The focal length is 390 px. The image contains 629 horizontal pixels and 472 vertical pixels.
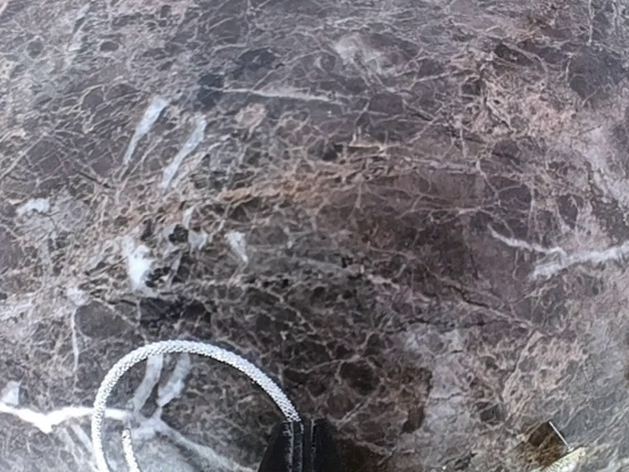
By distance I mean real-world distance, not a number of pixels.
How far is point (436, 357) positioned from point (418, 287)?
0.020 metres

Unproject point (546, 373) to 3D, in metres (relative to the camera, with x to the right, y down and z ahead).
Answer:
(0.068, 0.040, 0.096)

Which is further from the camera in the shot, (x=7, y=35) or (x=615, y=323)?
(x=7, y=35)

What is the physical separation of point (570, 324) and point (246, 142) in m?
0.108

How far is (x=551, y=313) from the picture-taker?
0.319ft

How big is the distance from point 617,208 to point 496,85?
0.182 ft

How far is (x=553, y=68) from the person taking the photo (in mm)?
104

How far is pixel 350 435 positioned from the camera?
9.7 cm

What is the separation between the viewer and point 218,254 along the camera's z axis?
0.338 ft

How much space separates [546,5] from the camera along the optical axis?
10.6 cm

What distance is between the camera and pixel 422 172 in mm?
103

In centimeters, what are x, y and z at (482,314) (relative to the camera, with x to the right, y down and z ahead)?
(4.6, 2.1, 9.8)

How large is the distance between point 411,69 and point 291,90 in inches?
1.40

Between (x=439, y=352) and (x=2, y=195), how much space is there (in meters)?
0.153

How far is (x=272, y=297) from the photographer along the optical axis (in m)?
0.101

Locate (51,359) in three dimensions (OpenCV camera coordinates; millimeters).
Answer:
(-85, 40, 102)

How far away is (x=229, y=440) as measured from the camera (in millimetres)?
98

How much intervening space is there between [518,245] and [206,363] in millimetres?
92

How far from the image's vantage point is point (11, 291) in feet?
0.345
